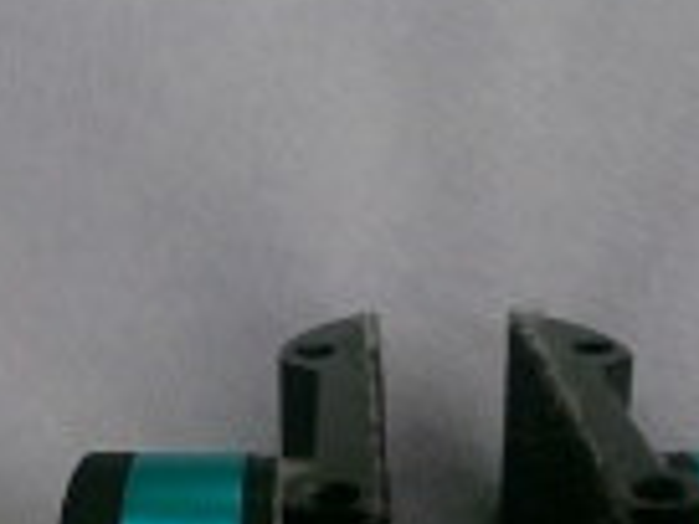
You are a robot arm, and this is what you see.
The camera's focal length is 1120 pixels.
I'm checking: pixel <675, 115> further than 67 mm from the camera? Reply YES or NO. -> YES.
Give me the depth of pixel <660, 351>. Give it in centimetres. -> Roughly 12.6 cm.
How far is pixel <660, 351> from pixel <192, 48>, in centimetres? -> Roughly 7.6 cm.
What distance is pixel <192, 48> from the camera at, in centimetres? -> Roughly 15.7 cm.
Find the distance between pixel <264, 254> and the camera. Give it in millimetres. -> Roughly 136 mm.
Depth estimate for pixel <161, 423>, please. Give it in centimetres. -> Roughly 12.2 cm.
